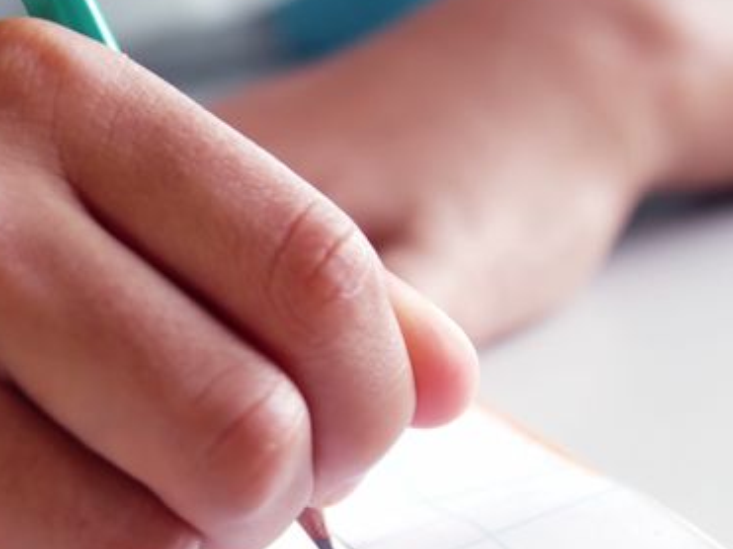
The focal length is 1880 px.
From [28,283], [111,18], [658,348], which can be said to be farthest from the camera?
[111,18]

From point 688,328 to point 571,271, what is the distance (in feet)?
0.10

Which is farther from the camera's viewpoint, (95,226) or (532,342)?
(532,342)

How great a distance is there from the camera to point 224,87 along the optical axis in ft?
2.13

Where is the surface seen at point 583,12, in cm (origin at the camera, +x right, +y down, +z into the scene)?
(6, -7, 50)

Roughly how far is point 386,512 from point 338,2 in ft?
1.51

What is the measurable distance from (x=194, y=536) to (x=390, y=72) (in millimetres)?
245

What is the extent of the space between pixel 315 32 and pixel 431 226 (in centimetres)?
33

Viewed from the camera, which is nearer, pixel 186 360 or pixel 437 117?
pixel 186 360

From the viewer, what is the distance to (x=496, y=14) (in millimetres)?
499

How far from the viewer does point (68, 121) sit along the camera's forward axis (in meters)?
0.26

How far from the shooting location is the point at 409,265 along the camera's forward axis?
0.41 meters

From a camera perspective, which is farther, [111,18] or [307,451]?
[111,18]

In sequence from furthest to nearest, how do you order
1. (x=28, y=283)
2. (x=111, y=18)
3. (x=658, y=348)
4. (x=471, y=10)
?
(x=111, y=18) > (x=471, y=10) > (x=658, y=348) > (x=28, y=283)

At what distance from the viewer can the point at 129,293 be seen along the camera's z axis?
25 cm

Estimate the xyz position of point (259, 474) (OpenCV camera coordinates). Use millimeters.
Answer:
(-14, 27, 248)

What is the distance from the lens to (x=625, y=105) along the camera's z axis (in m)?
0.48

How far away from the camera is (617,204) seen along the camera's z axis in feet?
1.54

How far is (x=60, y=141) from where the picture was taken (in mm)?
258

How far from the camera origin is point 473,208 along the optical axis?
1.44 ft

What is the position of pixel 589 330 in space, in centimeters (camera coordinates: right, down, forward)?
(5, 1, 44)
